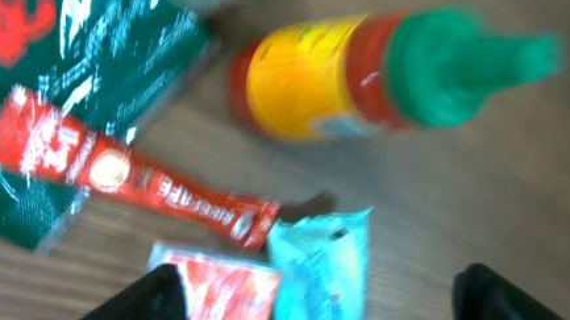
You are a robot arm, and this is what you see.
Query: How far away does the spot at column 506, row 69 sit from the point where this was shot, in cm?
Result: It's 11.8 cm away.
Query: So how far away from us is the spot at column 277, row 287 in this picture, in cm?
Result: The camera is 25.7 cm from the spot at column 277, row 287.
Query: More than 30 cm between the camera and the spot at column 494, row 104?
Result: Yep
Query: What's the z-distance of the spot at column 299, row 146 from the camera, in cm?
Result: About 28.7 cm.
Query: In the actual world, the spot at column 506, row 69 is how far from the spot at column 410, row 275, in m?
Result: I get 0.258 m.
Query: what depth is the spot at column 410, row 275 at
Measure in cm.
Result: 34.3 cm.
